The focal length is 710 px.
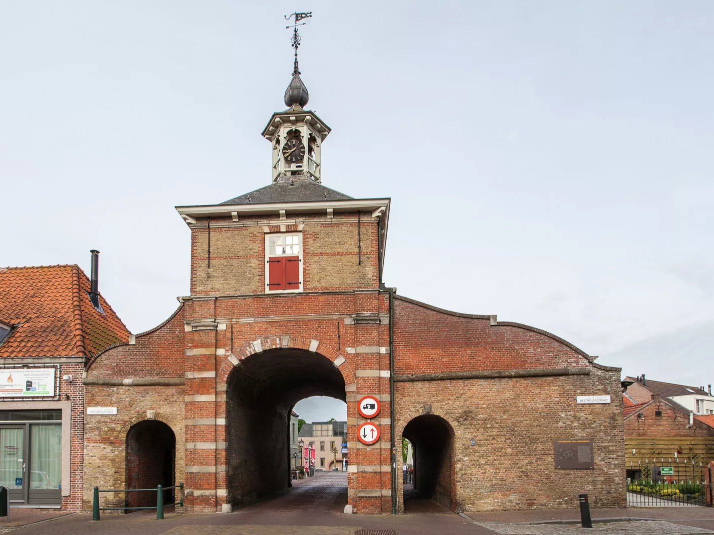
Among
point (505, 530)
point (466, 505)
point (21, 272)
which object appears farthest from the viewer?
point (21, 272)

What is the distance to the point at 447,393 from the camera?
19.5 metres

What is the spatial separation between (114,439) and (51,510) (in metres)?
2.58

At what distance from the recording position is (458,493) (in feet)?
62.5

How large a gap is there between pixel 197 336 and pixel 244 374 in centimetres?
199

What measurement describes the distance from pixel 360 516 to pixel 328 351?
438 centimetres

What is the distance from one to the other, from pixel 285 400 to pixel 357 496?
11216mm

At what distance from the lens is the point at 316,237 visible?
20.2 metres

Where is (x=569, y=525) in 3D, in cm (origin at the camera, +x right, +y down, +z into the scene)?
(489, 596, 1647)

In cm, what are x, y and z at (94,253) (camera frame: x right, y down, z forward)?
(-938, -51, 2513)

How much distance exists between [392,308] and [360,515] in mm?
5594

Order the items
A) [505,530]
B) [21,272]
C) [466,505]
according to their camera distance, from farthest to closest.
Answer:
[21,272]
[466,505]
[505,530]

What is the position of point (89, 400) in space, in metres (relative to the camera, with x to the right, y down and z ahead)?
(-7.61, 3.80, 20.00)

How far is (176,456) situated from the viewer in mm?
19599

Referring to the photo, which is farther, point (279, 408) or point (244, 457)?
point (279, 408)

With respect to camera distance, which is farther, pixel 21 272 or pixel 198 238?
pixel 21 272

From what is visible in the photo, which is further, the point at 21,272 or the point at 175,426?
the point at 21,272

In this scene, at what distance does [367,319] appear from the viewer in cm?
1951

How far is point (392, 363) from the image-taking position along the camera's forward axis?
1964 centimetres

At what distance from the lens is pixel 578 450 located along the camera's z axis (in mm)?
19108

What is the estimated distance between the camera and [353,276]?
788 inches

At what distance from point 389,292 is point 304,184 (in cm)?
554

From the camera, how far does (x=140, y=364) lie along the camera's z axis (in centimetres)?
2023
